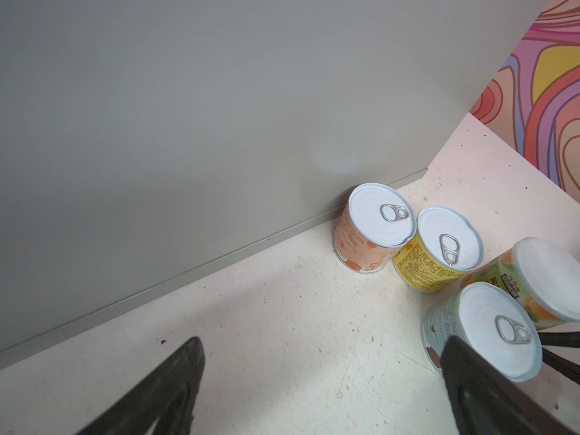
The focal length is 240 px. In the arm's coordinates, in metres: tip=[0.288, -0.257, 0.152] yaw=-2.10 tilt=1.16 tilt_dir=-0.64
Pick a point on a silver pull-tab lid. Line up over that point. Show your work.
Silver pull-tab lid: pixel (521, 334)
Going straight down, the gripper lands at: (280, 392)
Offset right in the image ≈ 0.202 m
Offset up in the image ≈ 0.036 m
Image right, in the arm's axes = (cos(yaw), sin(yaw)) = (cos(-2.10), sin(-2.10)) = (-0.505, -0.863)
Image up, in the arm's axes = (-sin(yaw), cos(yaw)) = (0.863, -0.505)
Move = offset right · image right + offset up · image up = 0.202 · (-0.505, -0.863) + 0.036 · (0.863, -0.505) = (-0.071, -0.193) m
Target = tip + move = (0.288, -0.257) + (-0.071, -0.193) = (0.217, -0.450) m
Length of the move = √((-0.071)² + (-0.193)²) = 0.206 m
Lined up before moving (within 0.02 m)? 0.206 ≥ 0.02, so no
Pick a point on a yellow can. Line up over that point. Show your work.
Yellow can: pixel (444, 251)
Going straight down, the gripper lands at: (280, 392)
Offset right in the image ≈ 0.148 m
Offset up in the image ≈ 0.106 m
Image right, in the arm's axes = (cos(yaw), sin(yaw)) = (cos(-2.10), sin(-2.10)) = (-0.505, -0.863)
Image up, in the arm's axes = (-sin(yaw), cos(yaw)) = (0.863, -0.505)
Move = offset right · image right + offset up · image up = 0.148 · (-0.505, -0.863) + 0.106 · (0.863, -0.505) = (0.017, -0.181) m
Target = tip + move = (0.288, -0.257) + (0.017, -0.181) = (0.305, -0.438) m
Length of the move = √(0.017² + (-0.181)²) = 0.182 m
Lined up before moving (within 0.02 m)? 0.182 ≥ 0.02, so no
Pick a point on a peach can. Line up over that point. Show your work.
Peach can: pixel (376, 225)
Going straight down, the gripper lands at: (280, 392)
Offset right in the image ≈ 0.077 m
Offset up in the image ≈ 0.125 m
Image right, in the arm's axes = (cos(yaw), sin(yaw)) = (cos(-2.10), sin(-2.10)) = (-0.505, -0.863)
Image up, in the arm's axes = (-sin(yaw), cos(yaw)) = (0.863, -0.505)
Move = offset right · image right + offset up · image up = 0.077 · (-0.505, -0.863) + 0.125 · (0.863, -0.505) = (0.069, -0.130) m
Target = tip + move = (0.288, -0.257) + (0.069, -0.130) = (0.357, -0.387) m
Length of the move = √(0.069² + (-0.130)²) = 0.147 m
Lined up before moving (within 0.02 m)? 0.147 ≥ 0.02, so no
